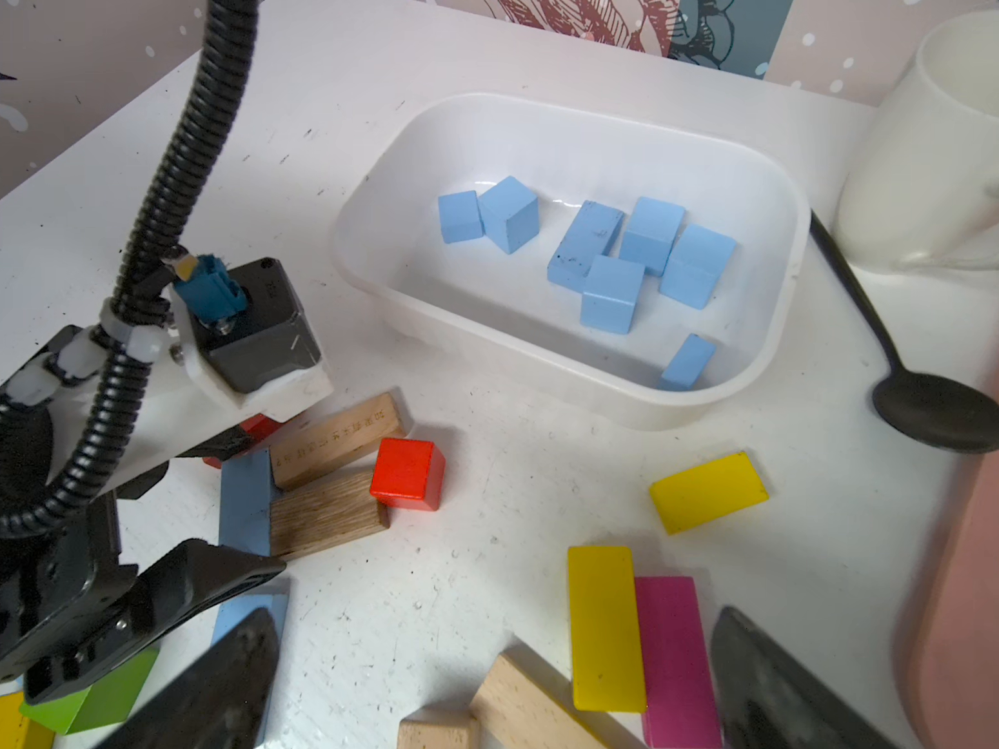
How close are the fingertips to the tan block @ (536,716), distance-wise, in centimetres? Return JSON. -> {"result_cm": 12.2}
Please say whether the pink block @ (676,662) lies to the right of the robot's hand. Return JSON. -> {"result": true}
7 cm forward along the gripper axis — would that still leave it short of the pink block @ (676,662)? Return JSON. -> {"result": false}
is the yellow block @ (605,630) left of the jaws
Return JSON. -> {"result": false}
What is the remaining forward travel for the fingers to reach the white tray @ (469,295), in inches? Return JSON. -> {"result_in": 9.1}
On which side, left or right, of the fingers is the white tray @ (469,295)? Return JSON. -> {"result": "left"}
